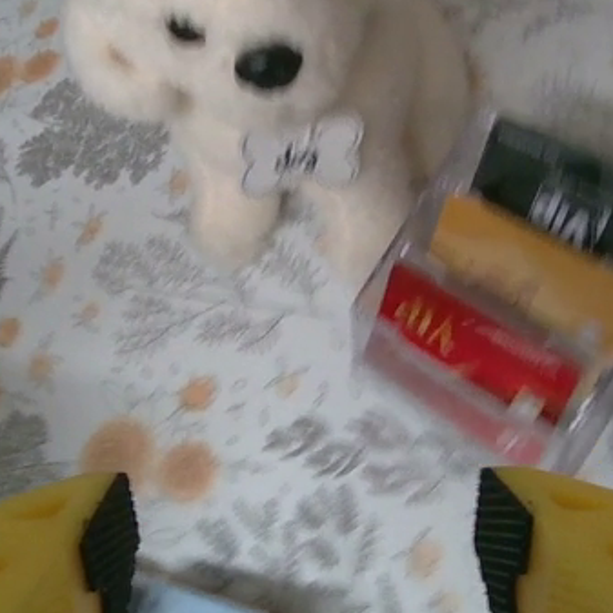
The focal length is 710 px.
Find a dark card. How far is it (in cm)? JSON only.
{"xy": [602, 208], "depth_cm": 27.8}
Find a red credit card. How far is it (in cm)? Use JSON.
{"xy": [484, 350], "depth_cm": 28.5}
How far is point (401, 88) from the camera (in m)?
0.311
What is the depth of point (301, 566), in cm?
30.8
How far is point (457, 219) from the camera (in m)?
0.301
